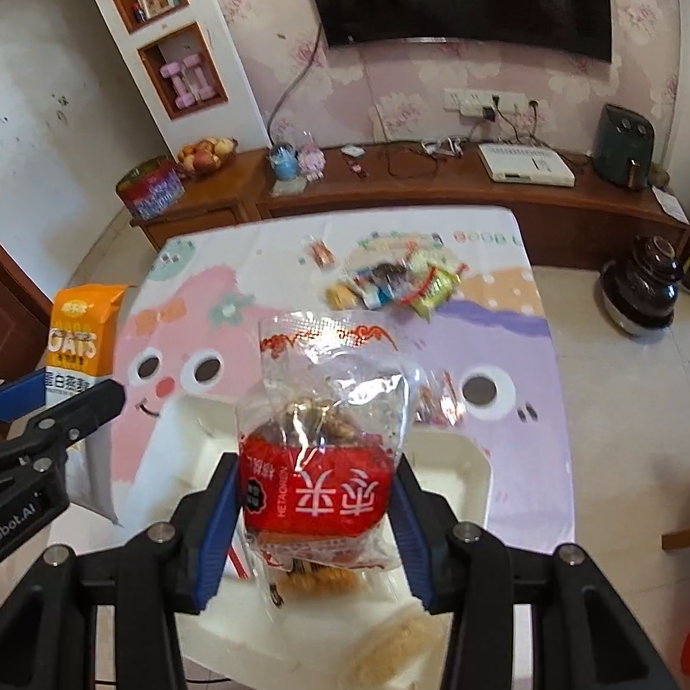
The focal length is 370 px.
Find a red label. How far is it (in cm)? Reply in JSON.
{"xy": [332, 490], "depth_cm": 9.7}
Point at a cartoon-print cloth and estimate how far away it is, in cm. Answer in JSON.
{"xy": [188, 338], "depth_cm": 52.7}
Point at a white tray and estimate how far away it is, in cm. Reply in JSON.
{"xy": [296, 656], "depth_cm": 26.8}
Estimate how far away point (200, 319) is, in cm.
54.1
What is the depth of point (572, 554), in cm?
6.1
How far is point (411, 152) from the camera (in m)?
1.22
